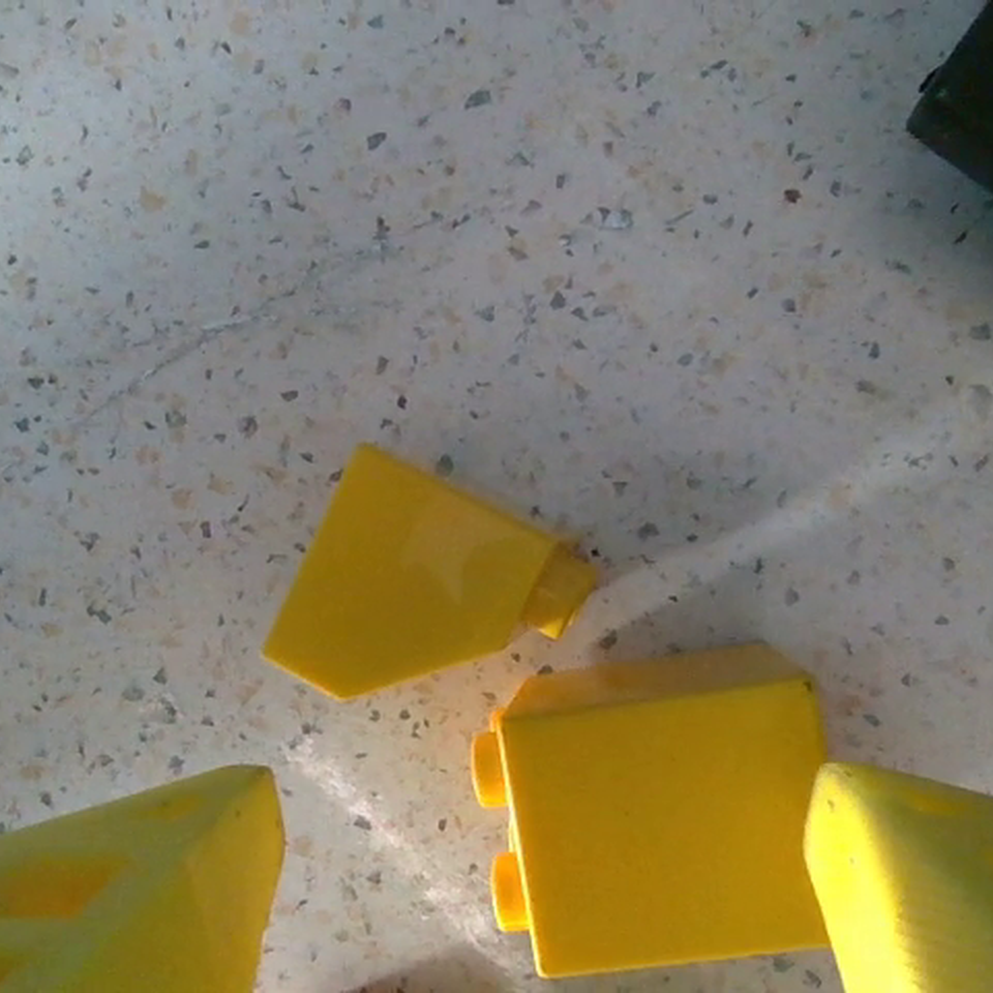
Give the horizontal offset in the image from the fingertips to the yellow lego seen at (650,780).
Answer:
Right by 0.5 inches.
